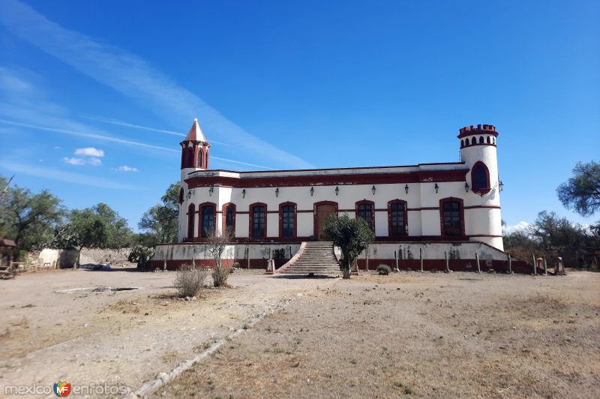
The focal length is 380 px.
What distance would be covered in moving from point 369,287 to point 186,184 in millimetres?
21840

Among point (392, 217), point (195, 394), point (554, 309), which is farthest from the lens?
point (392, 217)

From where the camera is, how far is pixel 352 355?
632 centimetres

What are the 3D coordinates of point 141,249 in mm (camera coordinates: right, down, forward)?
(-14459, 4546, 34969)

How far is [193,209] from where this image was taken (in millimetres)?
31016

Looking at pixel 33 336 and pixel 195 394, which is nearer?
pixel 195 394

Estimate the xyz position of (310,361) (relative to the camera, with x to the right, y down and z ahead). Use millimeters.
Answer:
(172, 2556, 6066)

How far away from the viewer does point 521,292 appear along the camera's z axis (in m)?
14.2

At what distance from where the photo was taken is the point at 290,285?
1642 cm

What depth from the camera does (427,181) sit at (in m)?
28.8

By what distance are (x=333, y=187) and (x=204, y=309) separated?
2117cm

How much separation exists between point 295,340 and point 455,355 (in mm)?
2802

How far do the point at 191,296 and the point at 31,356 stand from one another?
6.43 metres

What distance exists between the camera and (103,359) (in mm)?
5934

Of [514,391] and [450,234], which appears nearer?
[514,391]

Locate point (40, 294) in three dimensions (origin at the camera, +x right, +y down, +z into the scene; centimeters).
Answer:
(-939, 344, 1390)

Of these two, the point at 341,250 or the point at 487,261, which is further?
the point at 487,261

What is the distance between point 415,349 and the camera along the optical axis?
6.70 meters

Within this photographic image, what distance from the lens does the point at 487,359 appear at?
6.10 meters

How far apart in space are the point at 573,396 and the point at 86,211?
47.9 m

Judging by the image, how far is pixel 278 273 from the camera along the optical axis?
2220 cm

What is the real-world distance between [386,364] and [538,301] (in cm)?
849

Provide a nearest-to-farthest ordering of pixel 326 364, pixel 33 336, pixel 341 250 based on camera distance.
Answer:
1. pixel 326 364
2. pixel 33 336
3. pixel 341 250
